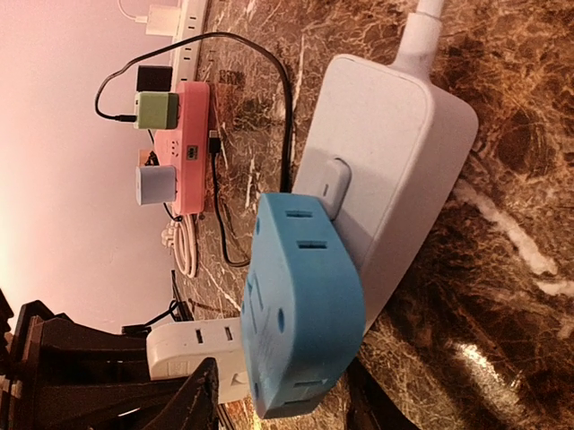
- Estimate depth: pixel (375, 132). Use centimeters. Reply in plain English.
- The z-distance from the camera to pixel (375, 132) is 7.1 centimeters.
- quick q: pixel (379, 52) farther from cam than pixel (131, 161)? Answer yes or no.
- no
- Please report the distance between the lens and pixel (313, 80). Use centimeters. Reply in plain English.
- The depth of pixel (313, 80) is 14.0 centimeters.
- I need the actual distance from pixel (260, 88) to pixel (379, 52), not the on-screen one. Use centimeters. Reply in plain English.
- Going straight from pixel (260, 88) to pixel (379, 52) covers 11.0 centimeters.
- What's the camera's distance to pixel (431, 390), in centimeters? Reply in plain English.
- From the viewpoint of this photo, pixel (431, 390) is 8.6 centimeters away.
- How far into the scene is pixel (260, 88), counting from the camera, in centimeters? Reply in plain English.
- The camera depth at pixel (260, 88) is 19.4 centimeters.
